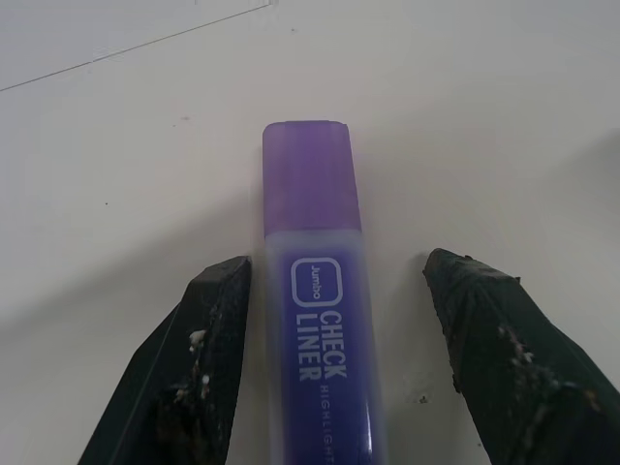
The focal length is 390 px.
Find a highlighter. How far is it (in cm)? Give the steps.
Pixel: (315, 252)
Edge pixels: (266, 295), (369, 291)
Apparent size = sqrt((369 - 266)**2 + (295 - 291)**2) = 103 px
Physical size ~ 2.5 cm
Distance = focal length * physical size / apparent size = 390 * 2.5 / 103 = 9.5 cm
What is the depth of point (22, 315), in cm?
10.0
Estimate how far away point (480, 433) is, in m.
0.078
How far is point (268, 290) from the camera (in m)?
0.093
